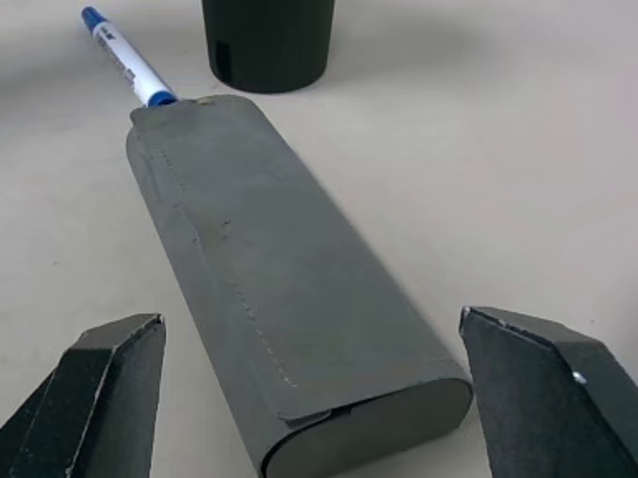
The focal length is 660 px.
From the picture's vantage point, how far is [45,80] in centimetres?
30.3

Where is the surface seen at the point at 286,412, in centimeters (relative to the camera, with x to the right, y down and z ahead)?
(-0.7, 3.7, 13.8)

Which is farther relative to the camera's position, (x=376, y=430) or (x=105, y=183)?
(x=105, y=183)

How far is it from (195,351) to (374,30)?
0.761ft

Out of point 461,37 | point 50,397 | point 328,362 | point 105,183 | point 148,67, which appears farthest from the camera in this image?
point 461,37

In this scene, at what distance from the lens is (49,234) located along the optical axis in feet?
0.723

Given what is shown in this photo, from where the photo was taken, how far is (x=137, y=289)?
20.4cm

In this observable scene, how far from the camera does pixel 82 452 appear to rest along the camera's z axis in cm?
6.3

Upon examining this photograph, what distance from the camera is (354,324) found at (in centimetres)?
16.0

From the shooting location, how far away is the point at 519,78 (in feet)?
1.058

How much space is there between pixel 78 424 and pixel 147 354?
0.026m

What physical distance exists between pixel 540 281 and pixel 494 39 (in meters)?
0.183

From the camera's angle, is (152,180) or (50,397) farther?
(152,180)

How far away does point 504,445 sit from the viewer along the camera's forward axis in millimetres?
92

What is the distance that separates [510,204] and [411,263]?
0.164ft

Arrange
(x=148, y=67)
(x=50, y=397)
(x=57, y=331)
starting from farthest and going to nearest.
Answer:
(x=148, y=67), (x=57, y=331), (x=50, y=397)

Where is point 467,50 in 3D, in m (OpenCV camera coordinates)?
(0.074, -0.094, 0.344)

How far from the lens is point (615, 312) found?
0.684 ft

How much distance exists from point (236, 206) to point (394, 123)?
0.115 metres

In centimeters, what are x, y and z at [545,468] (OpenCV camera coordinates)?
(2.7, 2.7, 8.0)

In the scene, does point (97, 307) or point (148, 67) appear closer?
point (97, 307)

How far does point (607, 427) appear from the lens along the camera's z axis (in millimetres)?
70

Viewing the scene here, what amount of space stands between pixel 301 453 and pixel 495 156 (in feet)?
0.543
